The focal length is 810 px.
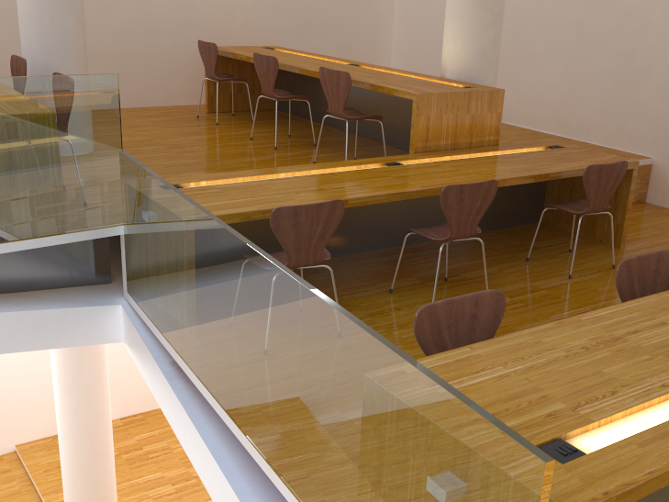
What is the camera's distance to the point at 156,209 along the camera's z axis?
3.74 meters

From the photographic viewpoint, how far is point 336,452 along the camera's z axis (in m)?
2.40

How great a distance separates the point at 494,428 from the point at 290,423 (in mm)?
1101

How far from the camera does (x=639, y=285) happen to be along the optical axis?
3138 millimetres

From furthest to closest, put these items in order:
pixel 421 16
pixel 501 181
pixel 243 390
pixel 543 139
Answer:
pixel 421 16
pixel 543 139
pixel 501 181
pixel 243 390

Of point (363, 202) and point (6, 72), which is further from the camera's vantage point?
point (6, 72)

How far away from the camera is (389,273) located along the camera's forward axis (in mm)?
4870

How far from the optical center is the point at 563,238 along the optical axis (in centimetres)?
569

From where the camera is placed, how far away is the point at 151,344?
4.06 m

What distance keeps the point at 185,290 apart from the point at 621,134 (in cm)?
474

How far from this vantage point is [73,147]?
4.04 meters

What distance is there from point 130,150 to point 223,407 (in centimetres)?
330

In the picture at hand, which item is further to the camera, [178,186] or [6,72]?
[6,72]

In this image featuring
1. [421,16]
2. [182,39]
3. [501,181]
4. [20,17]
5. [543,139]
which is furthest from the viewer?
[421,16]

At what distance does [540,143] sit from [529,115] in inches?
82.1

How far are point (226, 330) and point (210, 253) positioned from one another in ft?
1.00

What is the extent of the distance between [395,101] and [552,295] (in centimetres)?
253

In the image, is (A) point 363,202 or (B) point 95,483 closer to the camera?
(A) point 363,202

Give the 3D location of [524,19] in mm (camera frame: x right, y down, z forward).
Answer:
(1779, -2162, 7652)

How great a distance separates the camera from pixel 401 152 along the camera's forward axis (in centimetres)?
643

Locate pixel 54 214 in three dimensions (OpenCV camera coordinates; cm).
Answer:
(-138, -18, 408)

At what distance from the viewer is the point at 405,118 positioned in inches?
255

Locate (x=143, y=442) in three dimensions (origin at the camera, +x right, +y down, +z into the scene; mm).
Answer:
(-1964, 1976, 8377)
